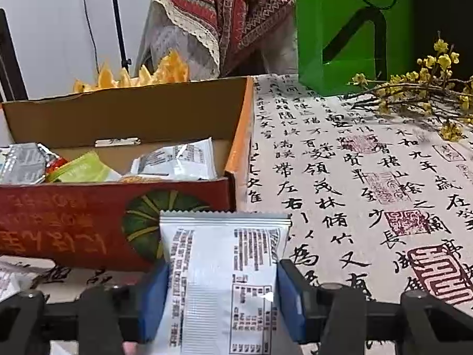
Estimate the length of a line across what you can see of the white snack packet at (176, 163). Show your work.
Actual span ≈ 7.6 cm
Endpoints: (130, 170), (213, 158)
Span in the image = √((213 − 130)² + (170 − 158)²) = 84 px
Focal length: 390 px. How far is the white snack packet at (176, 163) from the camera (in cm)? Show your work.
Depth = focal length × actual span ÷ span in the image = 390 × 7.6 ÷ 84 = 35.3 cm
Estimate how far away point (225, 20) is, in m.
1.07
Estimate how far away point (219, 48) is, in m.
1.10
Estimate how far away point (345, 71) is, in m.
0.54
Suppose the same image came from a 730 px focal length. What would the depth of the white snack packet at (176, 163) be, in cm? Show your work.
Depth = focal length × actual span ÷ span in the image = 730 × 7.6 ÷ 84 = 66.0 cm
